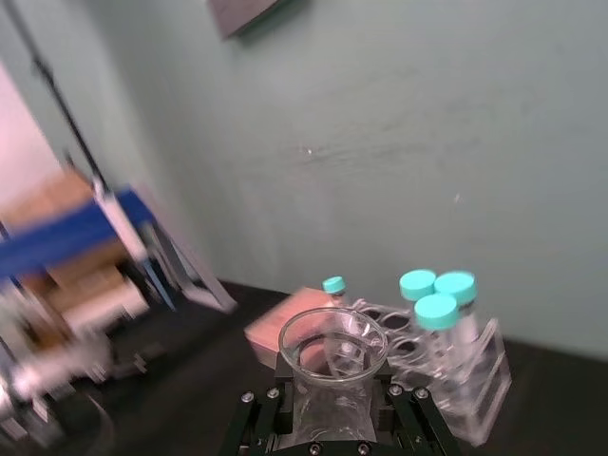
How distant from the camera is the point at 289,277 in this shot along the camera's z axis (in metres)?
1.172

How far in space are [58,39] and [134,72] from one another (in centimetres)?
58.7

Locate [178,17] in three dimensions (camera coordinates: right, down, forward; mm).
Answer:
(-323, -545, 956)

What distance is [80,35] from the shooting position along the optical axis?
4.490 feet

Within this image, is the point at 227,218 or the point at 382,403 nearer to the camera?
the point at 382,403

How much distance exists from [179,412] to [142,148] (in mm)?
1222

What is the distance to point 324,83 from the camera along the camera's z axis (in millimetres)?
752

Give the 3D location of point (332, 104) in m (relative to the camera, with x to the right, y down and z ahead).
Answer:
(0.060, -0.255, 0.763)

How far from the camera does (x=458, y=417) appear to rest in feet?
1.084

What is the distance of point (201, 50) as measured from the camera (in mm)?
954

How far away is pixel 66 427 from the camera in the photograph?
52.6cm

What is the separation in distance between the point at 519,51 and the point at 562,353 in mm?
403

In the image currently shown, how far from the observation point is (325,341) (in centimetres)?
15.7

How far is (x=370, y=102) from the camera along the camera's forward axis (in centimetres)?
70.3

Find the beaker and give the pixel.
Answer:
(332, 379)

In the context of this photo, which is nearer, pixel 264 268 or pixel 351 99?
pixel 351 99

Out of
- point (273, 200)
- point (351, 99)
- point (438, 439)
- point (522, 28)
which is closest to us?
point (438, 439)

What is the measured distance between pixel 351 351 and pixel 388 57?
611 mm
